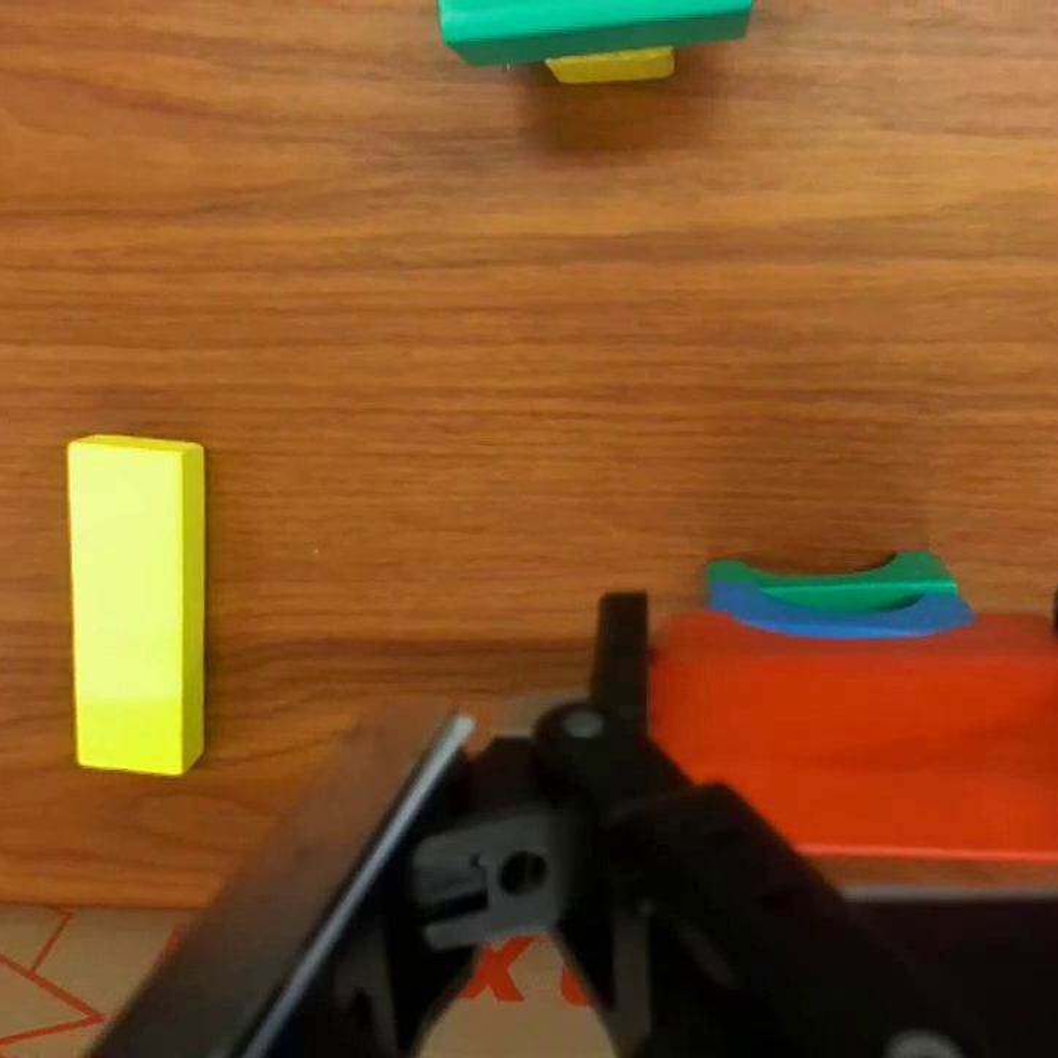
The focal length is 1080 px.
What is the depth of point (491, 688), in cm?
30.8
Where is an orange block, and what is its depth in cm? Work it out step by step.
Pixel: (892, 744)
Edges: (862, 855), (867, 640)
Apparent size = √((867 - 862)² + (855 - 640)²) = 215 px
Physical size ≈ 3.1 cm
Depth = focal length · physical size / apparent size = 1080 · 3.1 / 215 = 15.6 cm
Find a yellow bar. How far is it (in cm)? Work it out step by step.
Pixel: (134, 479)
Edges: (135, 438), (135, 770)
Apparent size = 770 - 438 = 332 px
Physical size ≈ 9.2 cm
Depth = focal length · physical size / apparent size = 1080 · 9.2 / 332 = 29.9 cm
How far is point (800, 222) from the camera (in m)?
0.275
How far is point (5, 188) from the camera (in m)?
0.279
